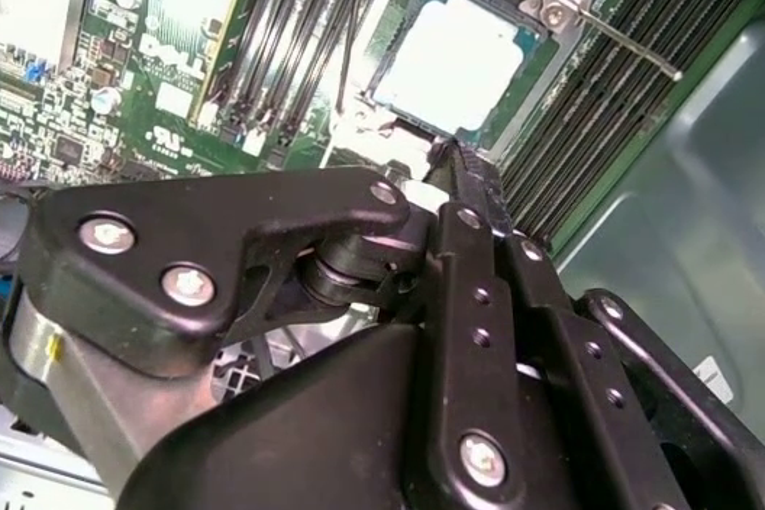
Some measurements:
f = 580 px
- How far is the cpu near (x=457, y=61) from the green motherboard near (x=176, y=16)?
A: 35 in
B: 4 in
C: 9 in
D: 18 in
- B
- Does the cpu fit in 0.9 in of space side to side?
A: No
B: Yes
- A
- Depth reading at the green motherboard?
A: 9 in
B: 4 in
C: 2 in
D: 6 in
- A
